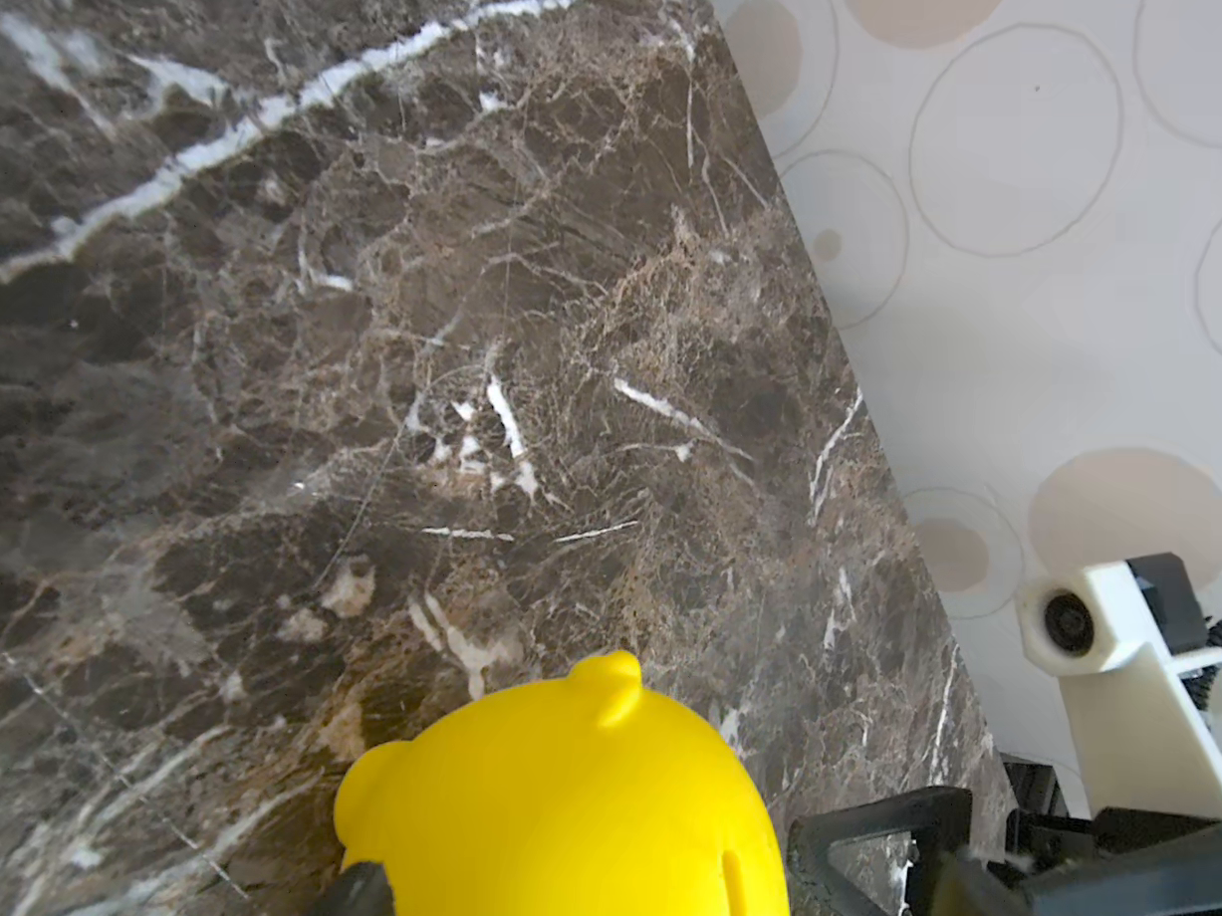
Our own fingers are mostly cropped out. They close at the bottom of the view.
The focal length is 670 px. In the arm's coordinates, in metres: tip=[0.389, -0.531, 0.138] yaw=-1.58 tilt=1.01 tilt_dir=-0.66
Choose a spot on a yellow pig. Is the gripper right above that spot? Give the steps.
Yellow pig: at (592, 887)
Spot straight below the gripper: (523, 864)
Gap right in the image ≈ 0.010 m
Gap up in the image ≈ -0.004 m
Image right, in the arm's axes = (cos(yaw), sin(yaw)) = (cos(-1.58), sin(-1.58)) = (-0.009, -1.000)
Image up, in the arm's axes = (-sin(yaw), cos(yaw)) = (1.000, -0.009)
Move = gap right · image right + gap up · image up = 0.010 · (-0.009, -1.000) + (-0.004) · (1.000, -0.009) = (-0.004, -0.010) m
New position = tip + move = (0.389, -0.531) + (-0.004, -0.010) = (0.385, -0.541) m
Length of the move = √((-0.004)² + (-0.010)²) = 0.011 m
Lined up (within 0.02 m)? 0.011 < 0.02, so yes
